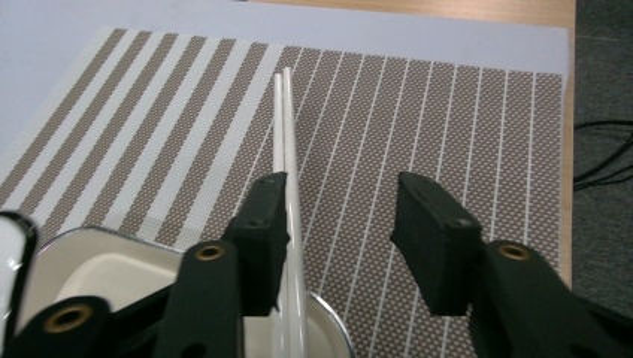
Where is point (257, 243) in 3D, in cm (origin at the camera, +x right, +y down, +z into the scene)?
(-1.3, 1.4, 7.2)

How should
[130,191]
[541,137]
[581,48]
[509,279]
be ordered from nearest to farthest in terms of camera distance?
[509,279]
[541,137]
[130,191]
[581,48]

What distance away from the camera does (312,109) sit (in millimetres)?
177

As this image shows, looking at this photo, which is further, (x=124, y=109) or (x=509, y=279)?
(x=124, y=109)

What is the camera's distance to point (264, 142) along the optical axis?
0.173 metres

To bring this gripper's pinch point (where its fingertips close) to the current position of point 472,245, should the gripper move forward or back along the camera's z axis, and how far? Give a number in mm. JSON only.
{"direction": "back", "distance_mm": 42}

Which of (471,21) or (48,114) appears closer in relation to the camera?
(471,21)

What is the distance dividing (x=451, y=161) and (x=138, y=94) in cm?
18.9

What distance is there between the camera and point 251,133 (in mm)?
176

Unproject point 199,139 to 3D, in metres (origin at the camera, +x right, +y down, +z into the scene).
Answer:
(-0.065, -0.022, 0.181)

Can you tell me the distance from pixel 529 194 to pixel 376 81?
0.093 meters

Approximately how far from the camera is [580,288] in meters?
0.691

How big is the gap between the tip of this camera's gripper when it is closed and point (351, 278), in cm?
4.2

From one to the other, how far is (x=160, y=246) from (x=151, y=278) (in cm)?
2.2

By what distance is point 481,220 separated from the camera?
13.9cm

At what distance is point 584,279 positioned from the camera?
69.7cm

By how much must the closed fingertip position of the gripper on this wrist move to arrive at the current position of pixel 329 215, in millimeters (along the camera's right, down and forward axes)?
(-2, 8, 38)

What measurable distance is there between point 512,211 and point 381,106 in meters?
0.079

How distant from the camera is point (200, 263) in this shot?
6.6 cm

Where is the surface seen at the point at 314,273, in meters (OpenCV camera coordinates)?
(0.000, 0.041, 0.140)

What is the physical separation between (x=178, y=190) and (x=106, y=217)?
0.040 metres

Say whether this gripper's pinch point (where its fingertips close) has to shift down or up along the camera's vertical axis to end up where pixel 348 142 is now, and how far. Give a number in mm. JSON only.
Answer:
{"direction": "up", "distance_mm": 27}

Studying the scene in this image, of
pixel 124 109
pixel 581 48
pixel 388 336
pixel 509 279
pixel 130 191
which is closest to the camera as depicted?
pixel 509 279

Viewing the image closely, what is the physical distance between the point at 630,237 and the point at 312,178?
0.910 m

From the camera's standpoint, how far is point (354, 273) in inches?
5.41

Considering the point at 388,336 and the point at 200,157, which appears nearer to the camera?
the point at 388,336

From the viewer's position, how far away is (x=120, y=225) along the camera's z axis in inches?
6.51
